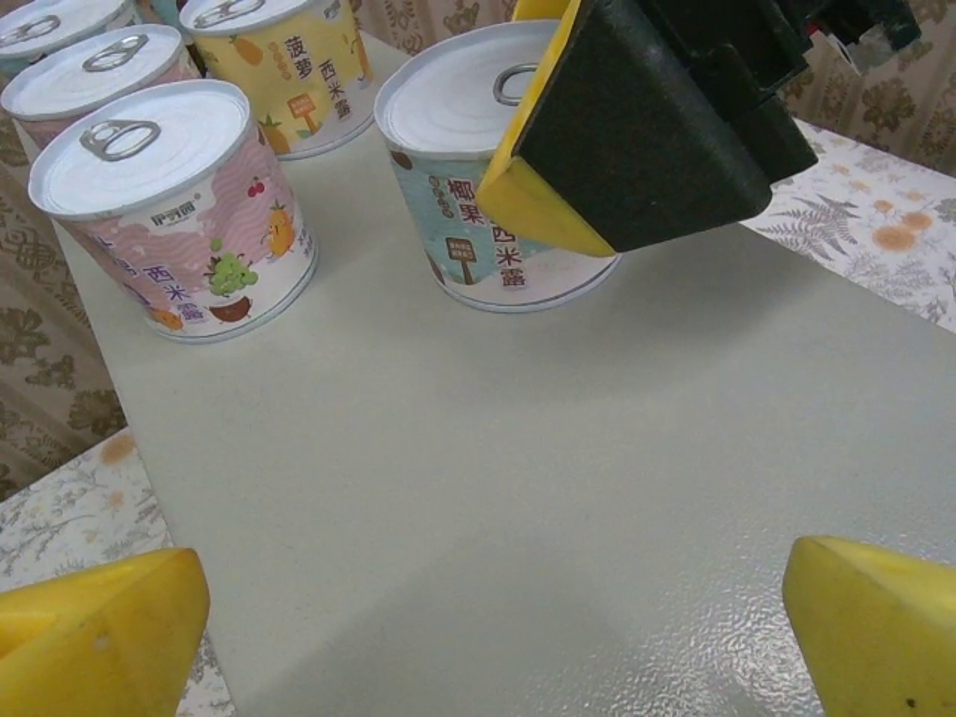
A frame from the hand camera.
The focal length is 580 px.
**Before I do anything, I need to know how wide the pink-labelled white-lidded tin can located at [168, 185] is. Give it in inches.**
2.6 inches

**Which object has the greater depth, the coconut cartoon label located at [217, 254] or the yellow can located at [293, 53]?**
The yellow can

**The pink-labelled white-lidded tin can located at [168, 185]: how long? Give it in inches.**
3.8 inches

